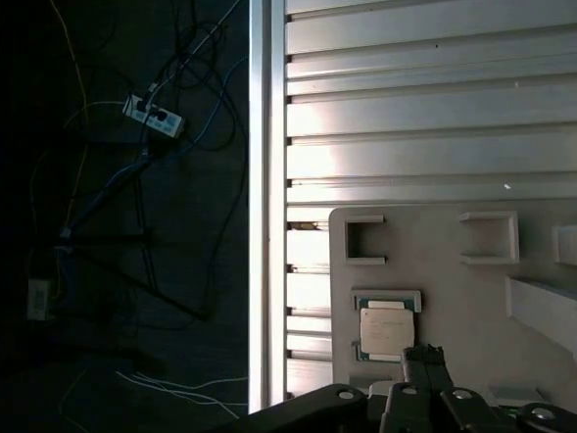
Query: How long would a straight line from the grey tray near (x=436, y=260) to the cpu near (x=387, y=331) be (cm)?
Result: 7.1 cm
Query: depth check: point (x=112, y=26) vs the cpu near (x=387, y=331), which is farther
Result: point (x=112, y=26)
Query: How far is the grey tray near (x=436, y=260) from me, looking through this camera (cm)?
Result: 32.0 cm
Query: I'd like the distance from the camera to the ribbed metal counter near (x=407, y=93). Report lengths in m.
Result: 0.340 m
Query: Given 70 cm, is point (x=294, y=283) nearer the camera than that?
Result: yes
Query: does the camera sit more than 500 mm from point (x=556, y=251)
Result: no
